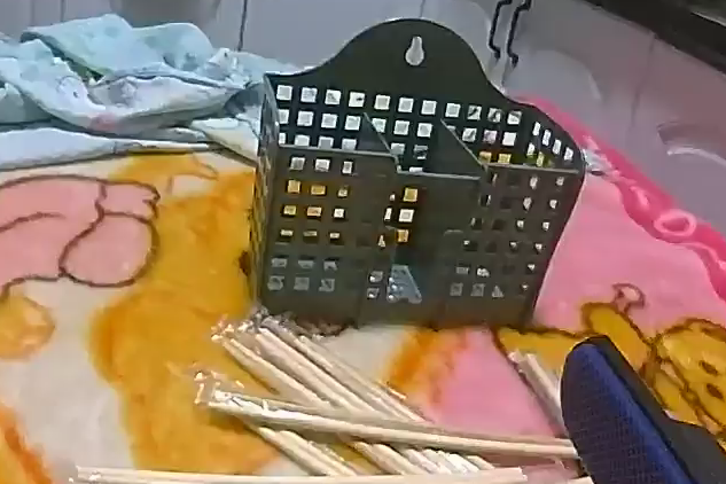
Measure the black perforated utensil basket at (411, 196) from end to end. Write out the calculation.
True size ≈ 17.5 cm
Opposite edges: (415, 322), (421, 20)
Size in the image = √((421 − 415)² + (322 − 20)²) = 302 px
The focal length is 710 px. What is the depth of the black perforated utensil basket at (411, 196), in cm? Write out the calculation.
Distance from the camera = focal length × true size / size in the image = 710 × 17.5 / 302 = 41.1 cm
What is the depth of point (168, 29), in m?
0.69
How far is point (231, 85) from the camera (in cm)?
60.8
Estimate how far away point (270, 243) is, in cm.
36.8
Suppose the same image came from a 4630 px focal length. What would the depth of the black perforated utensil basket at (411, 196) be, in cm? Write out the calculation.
Distance from the camera = focal length × true size / size in the image = 4630 × 17.5 / 302 = 268.3 cm
